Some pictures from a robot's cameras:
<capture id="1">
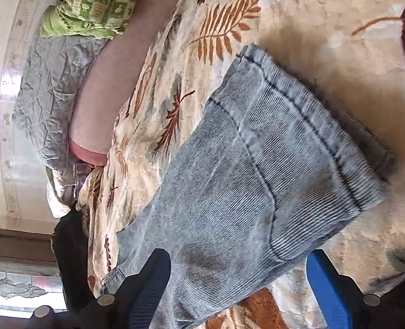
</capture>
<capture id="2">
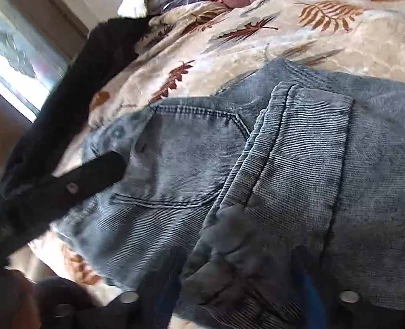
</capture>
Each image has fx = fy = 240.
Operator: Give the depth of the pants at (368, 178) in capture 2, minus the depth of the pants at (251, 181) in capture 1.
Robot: -6.0 centimetres
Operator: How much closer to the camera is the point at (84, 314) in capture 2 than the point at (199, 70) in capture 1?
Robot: 25.8 centimetres
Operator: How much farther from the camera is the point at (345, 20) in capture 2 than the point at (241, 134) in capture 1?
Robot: 6.2 centimetres
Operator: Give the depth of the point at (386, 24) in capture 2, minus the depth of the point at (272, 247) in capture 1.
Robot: 4.3 centimetres
